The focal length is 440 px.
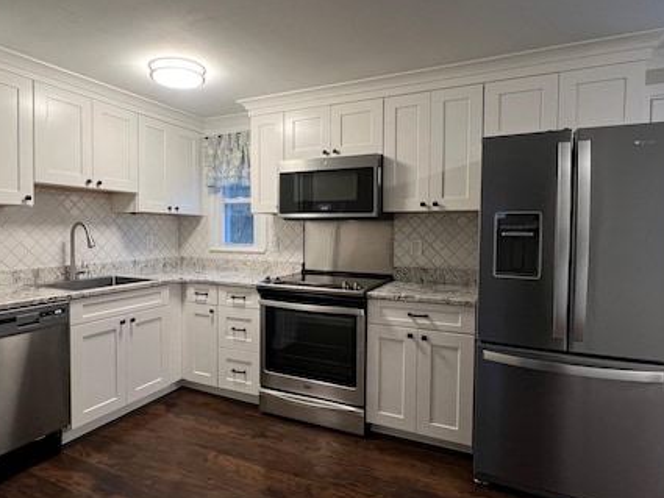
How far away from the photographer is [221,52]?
2.55 meters

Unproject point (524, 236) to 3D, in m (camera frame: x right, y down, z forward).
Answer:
(0.97, -0.07, 2.30)

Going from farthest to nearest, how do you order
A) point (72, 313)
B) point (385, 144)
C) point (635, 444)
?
point (385, 144) > point (72, 313) > point (635, 444)

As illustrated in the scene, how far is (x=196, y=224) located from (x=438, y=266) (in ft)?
7.86

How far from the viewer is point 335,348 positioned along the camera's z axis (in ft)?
9.92

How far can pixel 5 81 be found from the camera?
250 centimetres

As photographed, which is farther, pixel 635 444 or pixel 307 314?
pixel 307 314

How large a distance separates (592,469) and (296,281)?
202 cm

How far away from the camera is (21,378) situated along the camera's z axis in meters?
2.33

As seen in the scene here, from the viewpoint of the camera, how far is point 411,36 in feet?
7.93

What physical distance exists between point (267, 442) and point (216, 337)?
38.4 inches

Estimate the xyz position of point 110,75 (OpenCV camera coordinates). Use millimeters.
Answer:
(-1538, -1199, 2925)

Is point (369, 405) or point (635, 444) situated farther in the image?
point (369, 405)

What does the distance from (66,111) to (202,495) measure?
2.57m

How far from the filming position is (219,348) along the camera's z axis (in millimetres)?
3438

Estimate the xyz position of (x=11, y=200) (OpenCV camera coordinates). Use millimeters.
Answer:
(-1947, -295, 2547)

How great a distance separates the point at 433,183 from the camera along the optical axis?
9.95 ft

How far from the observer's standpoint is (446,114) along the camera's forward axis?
297 centimetres

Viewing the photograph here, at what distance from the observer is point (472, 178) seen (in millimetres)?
2922

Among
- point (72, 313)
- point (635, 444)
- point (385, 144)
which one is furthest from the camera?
point (385, 144)

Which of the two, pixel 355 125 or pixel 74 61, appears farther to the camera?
pixel 355 125

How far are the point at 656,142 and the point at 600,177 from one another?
0.26m

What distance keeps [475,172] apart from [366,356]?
1.40m
